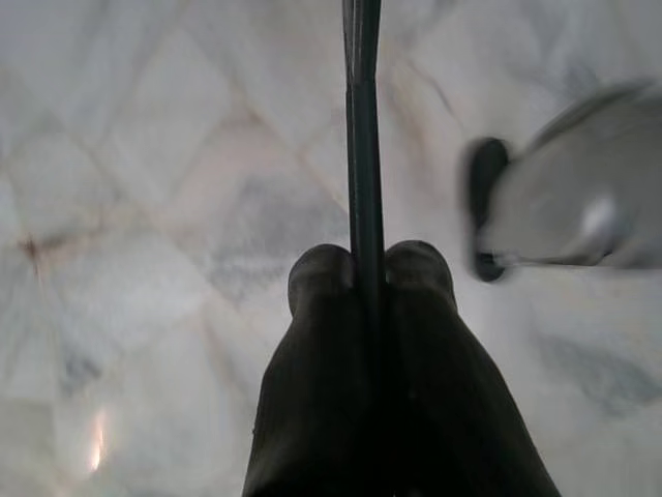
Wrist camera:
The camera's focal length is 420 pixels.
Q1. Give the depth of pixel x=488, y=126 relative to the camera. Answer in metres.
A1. Its depth is about 0.544 m.

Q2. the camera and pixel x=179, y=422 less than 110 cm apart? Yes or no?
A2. Yes

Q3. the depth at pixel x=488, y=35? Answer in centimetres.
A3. Somewhere near 51.4 cm.

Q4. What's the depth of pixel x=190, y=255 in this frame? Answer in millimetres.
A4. 646 mm.

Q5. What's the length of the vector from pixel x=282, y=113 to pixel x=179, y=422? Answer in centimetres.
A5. About 54.6 cm, straight-line.

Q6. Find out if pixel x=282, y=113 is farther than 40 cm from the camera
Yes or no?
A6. Yes

